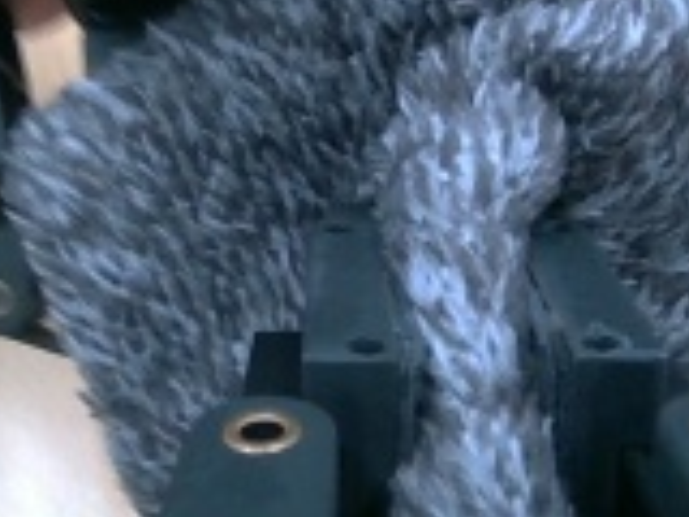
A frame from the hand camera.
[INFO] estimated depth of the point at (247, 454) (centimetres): 6.6
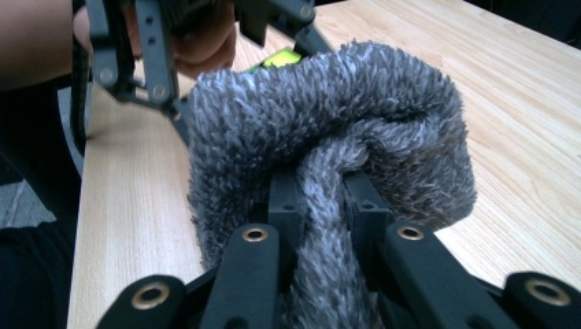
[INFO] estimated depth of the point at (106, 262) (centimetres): 21.2
